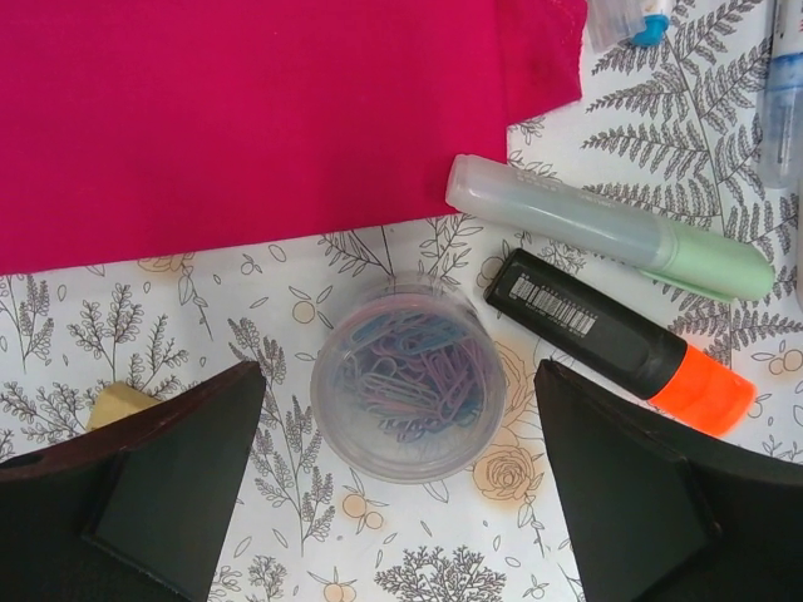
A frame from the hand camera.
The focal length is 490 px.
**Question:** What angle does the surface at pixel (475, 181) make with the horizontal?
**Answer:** 28 degrees

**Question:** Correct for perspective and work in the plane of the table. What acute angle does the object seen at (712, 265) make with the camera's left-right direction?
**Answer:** 17 degrees

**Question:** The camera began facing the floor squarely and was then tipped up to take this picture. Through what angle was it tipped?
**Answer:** 12 degrees

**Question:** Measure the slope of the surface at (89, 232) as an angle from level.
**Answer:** 2 degrees

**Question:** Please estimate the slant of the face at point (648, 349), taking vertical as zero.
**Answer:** 78 degrees

